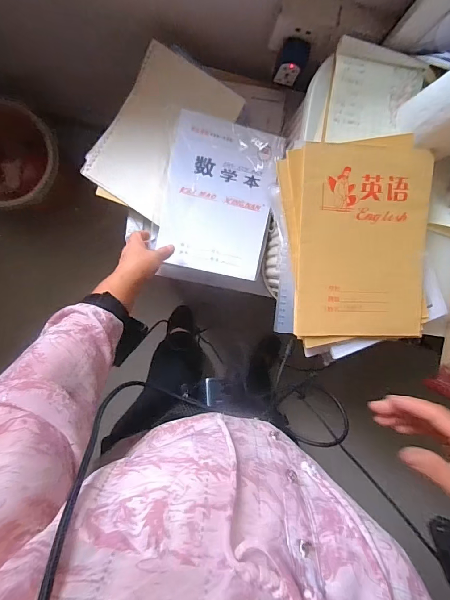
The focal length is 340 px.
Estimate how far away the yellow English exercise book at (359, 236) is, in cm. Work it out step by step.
Endpoints: (361, 140), (363, 338)
Physical span ≈ 27.5 cm
Span in pixels = √((363 - 361)² + (338 - 140)²) = 198 px
Distance from the camera = focal length × physical span / span in pixels = 340 × 27.5 / 198 = 47.2 cm
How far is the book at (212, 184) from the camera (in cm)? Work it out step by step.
Endpoints: (232, 123), (202, 271)
Physical span ≈ 26.6 cm
Span in pixels = √((232 - 202)² + (271 - 123)²) = 151 px
Distance from the camera = focal length × physical span / span in pixels = 340 × 26.6 / 151 = 59.9 cm
